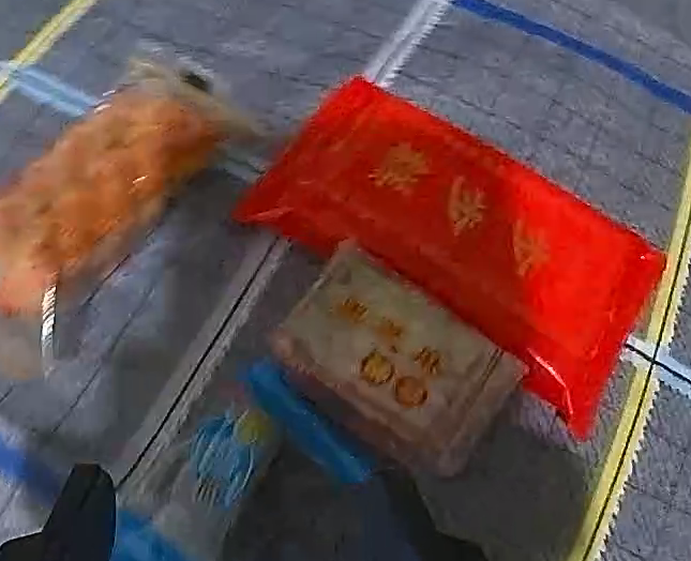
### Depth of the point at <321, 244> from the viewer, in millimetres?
170 mm

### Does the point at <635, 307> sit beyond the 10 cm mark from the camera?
yes

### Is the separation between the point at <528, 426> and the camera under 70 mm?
no

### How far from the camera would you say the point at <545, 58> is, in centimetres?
21.5 cm

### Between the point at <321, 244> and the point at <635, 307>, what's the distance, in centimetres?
8.8 cm

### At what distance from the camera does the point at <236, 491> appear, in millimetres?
137 mm

